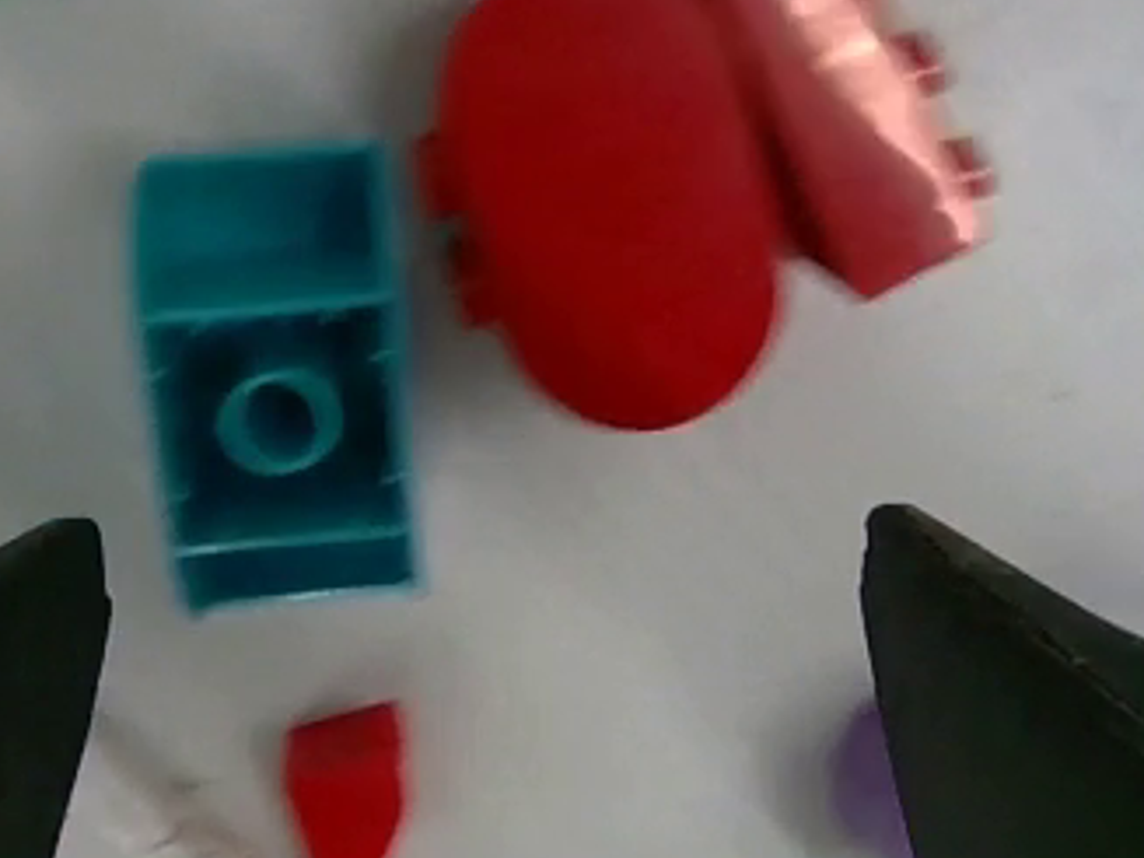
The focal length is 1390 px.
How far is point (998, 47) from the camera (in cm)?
20.9
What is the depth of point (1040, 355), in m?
0.224
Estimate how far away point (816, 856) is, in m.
0.245
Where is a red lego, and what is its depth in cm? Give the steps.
Pixel: (341, 761)
Edge pixels: (295, 824), (400, 824)
Apparent span = 400 − 295 = 105 px
Real span ≈ 1.6 cm
Depth = focal length × real span / apparent span = 1390 × 1.6 / 105 = 21.2 cm
